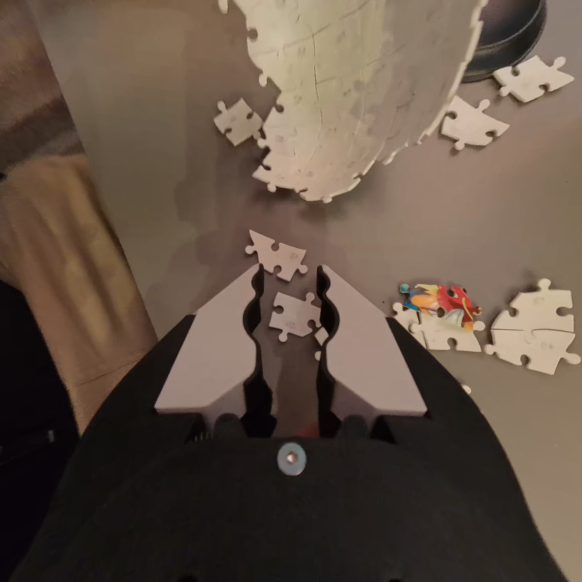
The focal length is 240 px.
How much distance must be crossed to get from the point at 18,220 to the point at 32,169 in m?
0.050

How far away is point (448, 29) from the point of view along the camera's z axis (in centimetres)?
9.3

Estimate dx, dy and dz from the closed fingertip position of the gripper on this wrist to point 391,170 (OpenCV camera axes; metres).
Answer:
(0.066, -0.064, 0.007)

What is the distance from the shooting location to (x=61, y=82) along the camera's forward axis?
0.203 meters

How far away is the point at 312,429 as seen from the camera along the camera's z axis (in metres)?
0.150

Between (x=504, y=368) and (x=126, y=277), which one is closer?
(x=504, y=368)

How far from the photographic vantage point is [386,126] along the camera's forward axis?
0.126 metres

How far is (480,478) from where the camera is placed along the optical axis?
50 mm

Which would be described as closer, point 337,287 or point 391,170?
point 337,287

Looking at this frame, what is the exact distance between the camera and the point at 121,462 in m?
0.052

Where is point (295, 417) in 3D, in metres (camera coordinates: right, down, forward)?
(0.003, 0.079, 0.153)

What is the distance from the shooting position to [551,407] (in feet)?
0.442

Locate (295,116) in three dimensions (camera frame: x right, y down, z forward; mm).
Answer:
(3, -117, 163)

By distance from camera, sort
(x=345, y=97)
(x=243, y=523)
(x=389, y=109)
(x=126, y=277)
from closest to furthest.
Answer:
(x=243, y=523) < (x=389, y=109) < (x=345, y=97) < (x=126, y=277)

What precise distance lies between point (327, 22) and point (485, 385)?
0.734ft

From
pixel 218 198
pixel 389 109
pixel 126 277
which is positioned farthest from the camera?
pixel 126 277

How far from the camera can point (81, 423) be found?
16.3 cm

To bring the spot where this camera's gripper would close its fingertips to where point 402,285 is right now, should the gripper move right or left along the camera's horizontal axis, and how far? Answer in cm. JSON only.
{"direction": "right", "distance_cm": 6.8}

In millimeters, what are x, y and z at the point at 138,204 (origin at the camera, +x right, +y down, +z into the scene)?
(-114, -65, 183)

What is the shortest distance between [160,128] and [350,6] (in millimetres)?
146

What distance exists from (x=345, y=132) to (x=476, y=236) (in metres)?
0.102

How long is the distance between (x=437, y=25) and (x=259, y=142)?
10.5 centimetres

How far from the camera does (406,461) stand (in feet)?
0.162

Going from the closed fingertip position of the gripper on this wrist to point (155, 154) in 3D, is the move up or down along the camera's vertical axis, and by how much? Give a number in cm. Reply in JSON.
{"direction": "up", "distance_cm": 8.9}

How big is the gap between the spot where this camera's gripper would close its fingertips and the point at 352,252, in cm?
4.1

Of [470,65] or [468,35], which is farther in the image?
[470,65]

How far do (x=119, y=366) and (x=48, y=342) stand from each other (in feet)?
0.156
